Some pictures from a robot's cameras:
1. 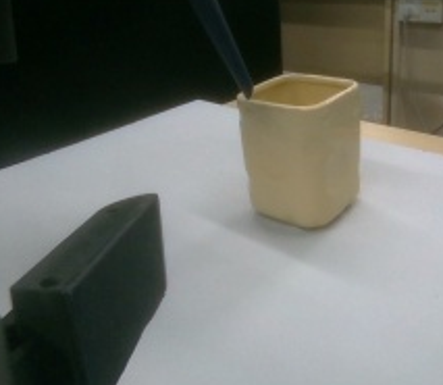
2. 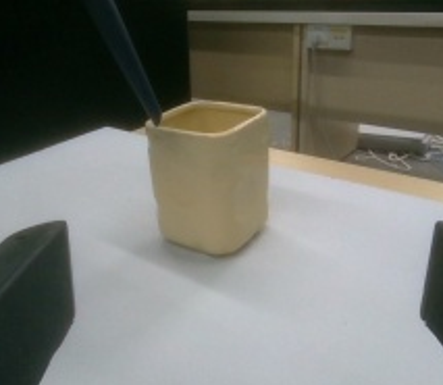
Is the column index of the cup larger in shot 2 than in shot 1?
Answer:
no
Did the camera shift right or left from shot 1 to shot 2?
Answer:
right
